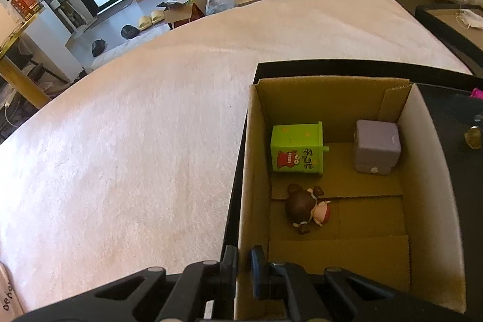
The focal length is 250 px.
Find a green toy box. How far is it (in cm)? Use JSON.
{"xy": [298, 147], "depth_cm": 21.8}
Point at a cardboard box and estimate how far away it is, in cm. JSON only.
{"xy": [393, 228], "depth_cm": 21.0}
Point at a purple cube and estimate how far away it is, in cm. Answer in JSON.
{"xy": [376, 144], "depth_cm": 20.6}
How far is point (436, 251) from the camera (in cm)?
14.6
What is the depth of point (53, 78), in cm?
119.0
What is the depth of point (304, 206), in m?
0.22
